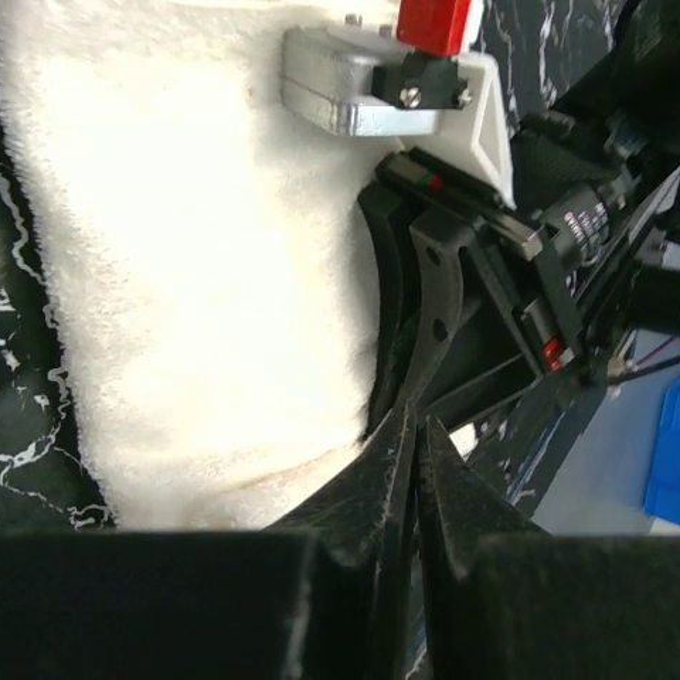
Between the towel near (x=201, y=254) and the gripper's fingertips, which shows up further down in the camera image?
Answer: the gripper's fingertips
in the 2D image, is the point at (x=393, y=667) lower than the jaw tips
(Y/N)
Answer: Y
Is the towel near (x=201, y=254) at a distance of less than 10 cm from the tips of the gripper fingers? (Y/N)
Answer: Y
